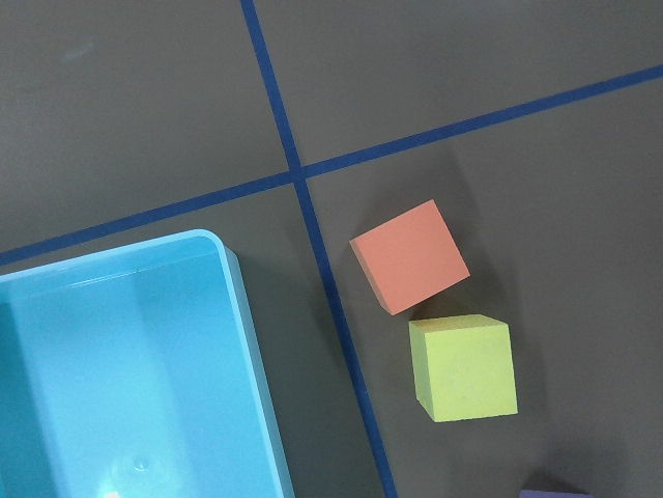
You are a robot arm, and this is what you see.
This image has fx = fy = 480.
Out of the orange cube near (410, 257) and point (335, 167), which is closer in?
orange cube near (410, 257)
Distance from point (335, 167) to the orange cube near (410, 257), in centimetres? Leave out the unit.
10.5
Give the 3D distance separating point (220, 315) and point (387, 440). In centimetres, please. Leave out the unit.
17.2
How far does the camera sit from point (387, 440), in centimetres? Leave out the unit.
39.8
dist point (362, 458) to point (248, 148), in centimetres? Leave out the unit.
27.0
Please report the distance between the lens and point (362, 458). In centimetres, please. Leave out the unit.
39.7
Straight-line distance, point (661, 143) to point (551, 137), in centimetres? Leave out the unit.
9.6
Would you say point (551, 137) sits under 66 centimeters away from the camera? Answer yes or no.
yes
